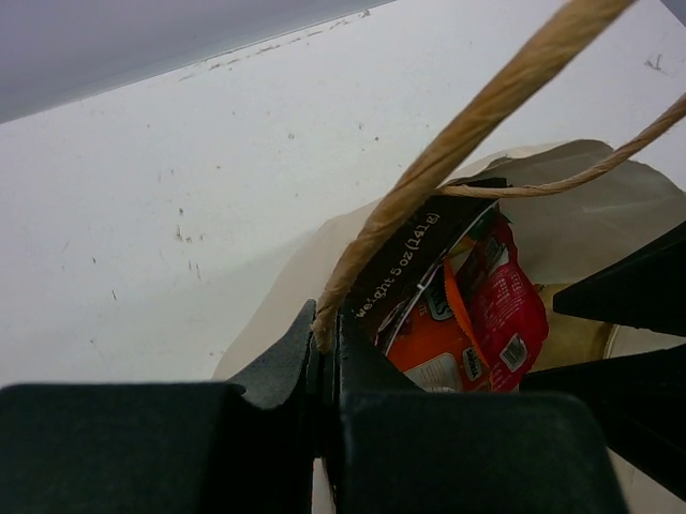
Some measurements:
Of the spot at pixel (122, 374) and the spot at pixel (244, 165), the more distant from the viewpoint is the spot at pixel (244, 165).
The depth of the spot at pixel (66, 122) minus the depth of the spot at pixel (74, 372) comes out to 10 cm.
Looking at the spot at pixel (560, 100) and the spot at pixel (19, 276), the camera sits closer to the spot at pixel (19, 276).
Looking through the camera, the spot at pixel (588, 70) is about 59 cm away.
